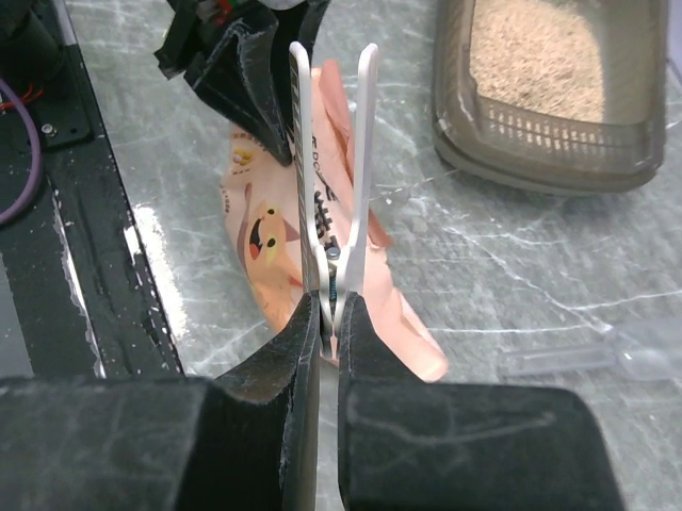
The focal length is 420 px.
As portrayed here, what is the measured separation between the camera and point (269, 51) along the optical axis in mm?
219

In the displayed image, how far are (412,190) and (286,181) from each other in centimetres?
20.9

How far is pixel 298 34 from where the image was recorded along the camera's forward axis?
0.23 meters

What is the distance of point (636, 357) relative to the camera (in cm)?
46.3

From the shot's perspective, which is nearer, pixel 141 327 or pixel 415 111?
pixel 141 327

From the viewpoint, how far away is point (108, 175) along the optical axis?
1.393 feet

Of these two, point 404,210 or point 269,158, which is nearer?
point 269,158

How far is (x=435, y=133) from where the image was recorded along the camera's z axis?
17.08 inches

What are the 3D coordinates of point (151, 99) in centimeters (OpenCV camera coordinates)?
(-21.4, -16.7, 45.2)

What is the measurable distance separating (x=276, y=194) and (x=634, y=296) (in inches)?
17.01

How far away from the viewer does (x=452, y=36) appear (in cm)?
43.7

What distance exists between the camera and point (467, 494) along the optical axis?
2.8 centimetres

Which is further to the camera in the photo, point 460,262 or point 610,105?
point 610,105

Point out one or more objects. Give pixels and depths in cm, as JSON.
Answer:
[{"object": "pouch", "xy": [266, 224], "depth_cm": 31.3}, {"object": "white two-armed clip", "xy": [367, 139], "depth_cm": 13.0}]

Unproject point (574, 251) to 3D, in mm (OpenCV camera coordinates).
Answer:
(262, -2, 483)

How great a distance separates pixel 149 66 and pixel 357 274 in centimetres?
44.1

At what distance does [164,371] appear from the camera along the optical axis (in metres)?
0.39

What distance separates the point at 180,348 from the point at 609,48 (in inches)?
24.89
